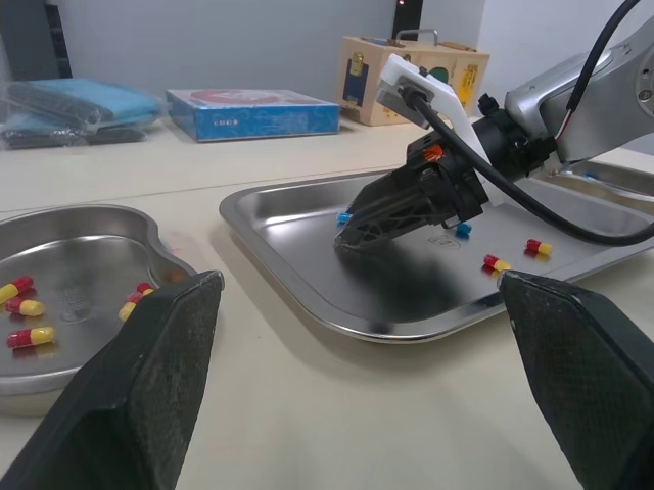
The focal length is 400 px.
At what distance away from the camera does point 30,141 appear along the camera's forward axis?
48.3cm

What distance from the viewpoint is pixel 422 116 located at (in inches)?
9.12

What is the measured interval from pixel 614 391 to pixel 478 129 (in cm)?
21.5

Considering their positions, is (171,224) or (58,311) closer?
(58,311)

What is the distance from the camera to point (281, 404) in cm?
16.8

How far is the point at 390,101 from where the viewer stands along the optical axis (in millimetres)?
237

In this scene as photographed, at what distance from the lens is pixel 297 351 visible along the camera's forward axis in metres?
0.199

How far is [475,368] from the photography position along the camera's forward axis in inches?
7.70

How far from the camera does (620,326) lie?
67mm

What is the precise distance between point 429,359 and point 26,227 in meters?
0.264

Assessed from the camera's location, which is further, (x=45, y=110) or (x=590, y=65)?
(x=45, y=110)

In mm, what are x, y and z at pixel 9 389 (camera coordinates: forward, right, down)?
(143, -115, 52)

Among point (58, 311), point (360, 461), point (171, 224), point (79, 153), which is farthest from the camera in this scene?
point (79, 153)

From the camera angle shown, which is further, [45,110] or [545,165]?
[45,110]

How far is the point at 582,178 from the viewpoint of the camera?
1.478 feet

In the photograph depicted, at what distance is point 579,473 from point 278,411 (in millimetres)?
117

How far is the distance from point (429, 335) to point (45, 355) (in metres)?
0.176

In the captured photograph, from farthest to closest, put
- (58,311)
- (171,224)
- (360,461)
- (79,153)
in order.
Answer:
(79,153) → (171,224) → (58,311) → (360,461)

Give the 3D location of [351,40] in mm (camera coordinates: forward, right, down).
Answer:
(663, 36, -341)

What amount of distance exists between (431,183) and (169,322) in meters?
0.199

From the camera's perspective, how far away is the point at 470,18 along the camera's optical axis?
0.842 metres

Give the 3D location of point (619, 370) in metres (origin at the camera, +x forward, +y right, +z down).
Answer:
(0.061, 0.045, 0.019)

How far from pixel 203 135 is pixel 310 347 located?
439 mm
